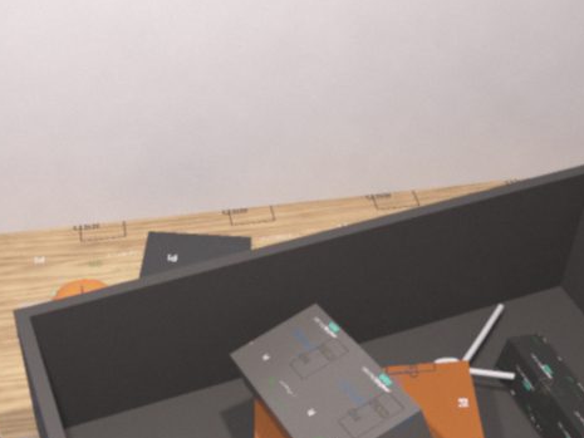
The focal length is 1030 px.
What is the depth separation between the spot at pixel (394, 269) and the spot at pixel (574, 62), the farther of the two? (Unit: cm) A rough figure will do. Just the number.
17
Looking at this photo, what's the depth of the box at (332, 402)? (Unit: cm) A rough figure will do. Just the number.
84
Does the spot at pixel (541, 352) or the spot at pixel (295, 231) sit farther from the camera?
spot at pixel (295, 231)
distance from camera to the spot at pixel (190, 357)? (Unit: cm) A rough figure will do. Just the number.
100
